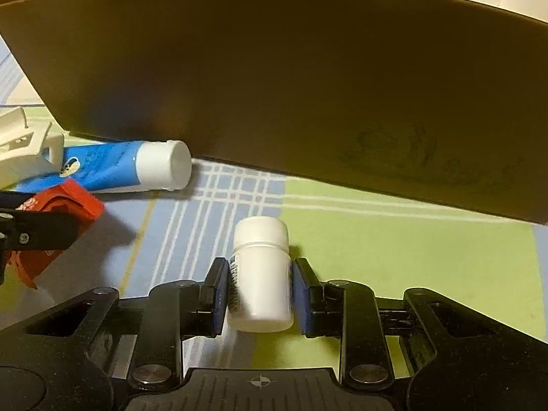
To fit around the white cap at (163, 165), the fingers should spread 1.3 in.
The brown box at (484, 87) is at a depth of 4.6 in.
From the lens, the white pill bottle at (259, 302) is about 4.9 in away.
